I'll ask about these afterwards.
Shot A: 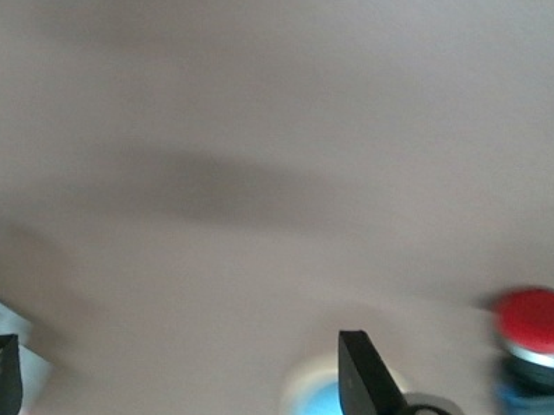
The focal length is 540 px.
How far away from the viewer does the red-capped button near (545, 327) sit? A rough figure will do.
0.23 m
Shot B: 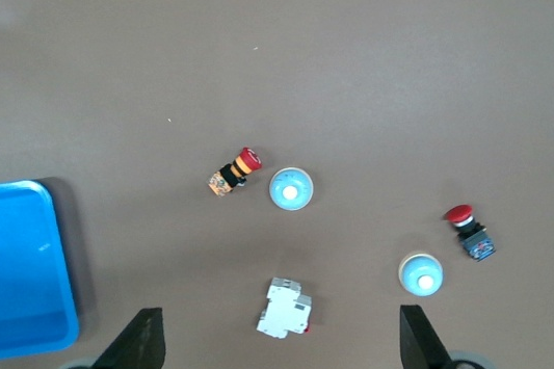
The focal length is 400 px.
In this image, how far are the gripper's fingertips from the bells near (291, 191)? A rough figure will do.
0.40 m
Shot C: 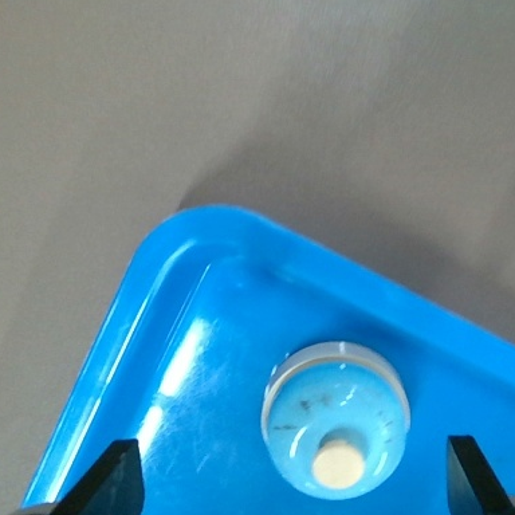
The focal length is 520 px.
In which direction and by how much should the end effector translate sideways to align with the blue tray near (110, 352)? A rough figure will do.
left: 0.07 m
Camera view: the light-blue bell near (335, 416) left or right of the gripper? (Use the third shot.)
right
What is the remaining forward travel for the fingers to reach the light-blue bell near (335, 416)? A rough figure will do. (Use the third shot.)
0.04 m
